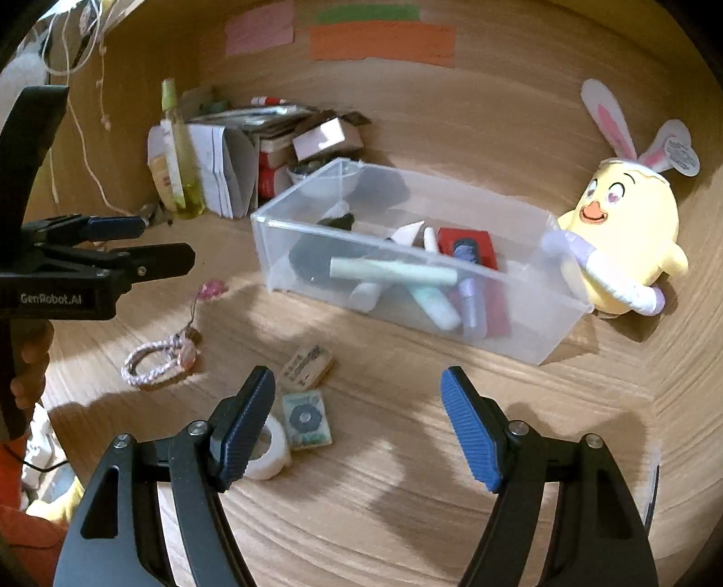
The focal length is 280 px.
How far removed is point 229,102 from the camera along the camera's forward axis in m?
0.392

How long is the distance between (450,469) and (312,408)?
0.306ft

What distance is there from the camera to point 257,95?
14.63 inches

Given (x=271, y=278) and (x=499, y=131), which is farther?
(x=499, y=131)

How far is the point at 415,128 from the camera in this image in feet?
1.096

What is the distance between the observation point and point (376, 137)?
362 millimetres

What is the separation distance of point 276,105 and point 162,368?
15.32 inches

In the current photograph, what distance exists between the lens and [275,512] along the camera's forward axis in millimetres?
117

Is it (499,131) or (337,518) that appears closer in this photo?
(337,518)

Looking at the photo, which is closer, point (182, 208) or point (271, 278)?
point (271, 278)

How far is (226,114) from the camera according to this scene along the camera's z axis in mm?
310

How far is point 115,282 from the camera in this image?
0.089 meters

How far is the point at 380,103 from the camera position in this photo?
0.328 m

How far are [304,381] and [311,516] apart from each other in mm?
87

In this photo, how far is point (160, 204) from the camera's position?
379 millimetres

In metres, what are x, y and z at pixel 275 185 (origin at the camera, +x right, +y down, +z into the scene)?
(-0.117, -0.148, 0.355)

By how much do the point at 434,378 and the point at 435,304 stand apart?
0.053 m

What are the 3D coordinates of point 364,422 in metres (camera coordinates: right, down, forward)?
(0.002, 0.081, 0.165)

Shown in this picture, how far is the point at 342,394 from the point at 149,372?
14.8cm

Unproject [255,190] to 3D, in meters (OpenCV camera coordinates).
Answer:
(-0.146, -0.144, 0.355)

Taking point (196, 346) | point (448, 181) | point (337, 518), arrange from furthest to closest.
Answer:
point (448, 181) > point (196, 346) > point (337, 518)

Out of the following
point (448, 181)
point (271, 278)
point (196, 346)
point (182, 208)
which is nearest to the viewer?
point (196, 346)

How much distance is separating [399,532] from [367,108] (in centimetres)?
45.3
